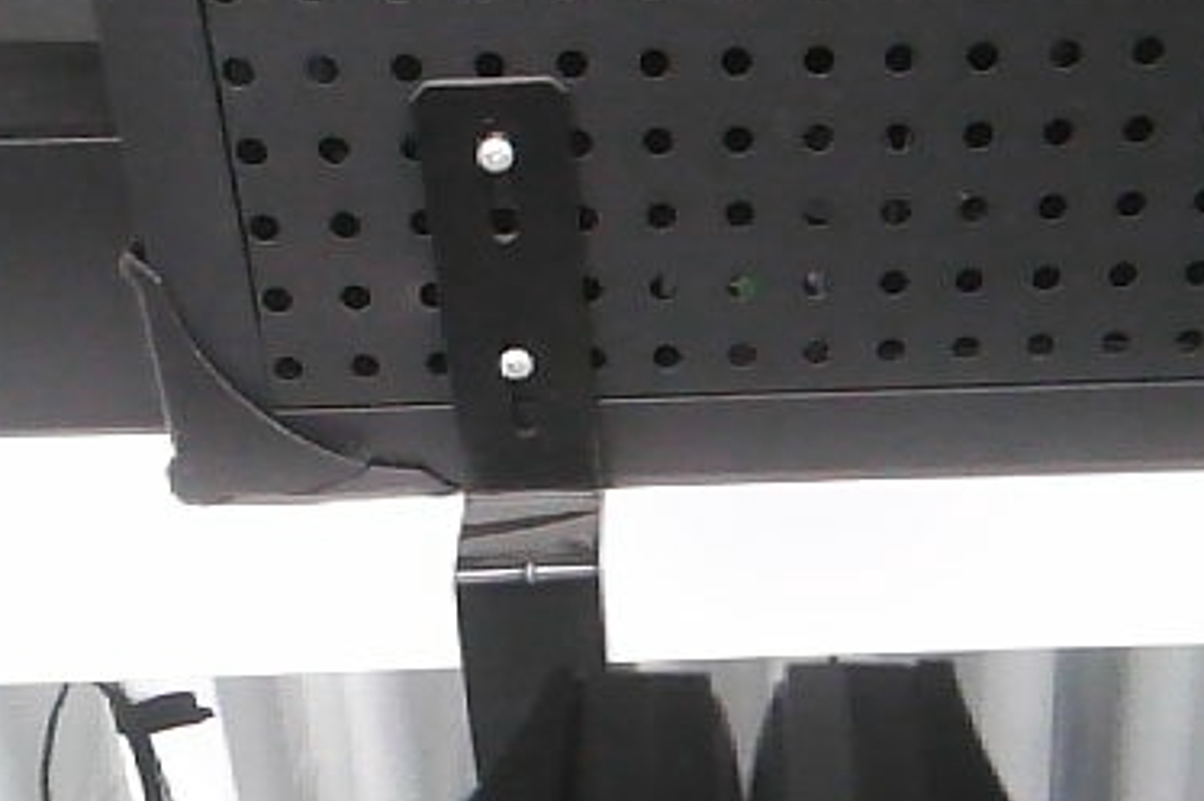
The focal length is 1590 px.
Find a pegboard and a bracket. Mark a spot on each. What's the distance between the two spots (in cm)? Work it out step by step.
Pegboard: at (1015, 30), depth ≈ 31.7 cm
Bracket: at (494, 136), depth ≈ 31.6 cm
Gap across the image ≈ 10.6 cm
Depth gap = 31.7 - 31.6 = 0.1 cm
Straight-line distance = √(gap across the image² + depth gap²) = √(10.6² + 0.1²) = 10.6 cm
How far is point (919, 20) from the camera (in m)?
0.32
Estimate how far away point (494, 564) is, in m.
0.34
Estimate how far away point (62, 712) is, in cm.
123.8
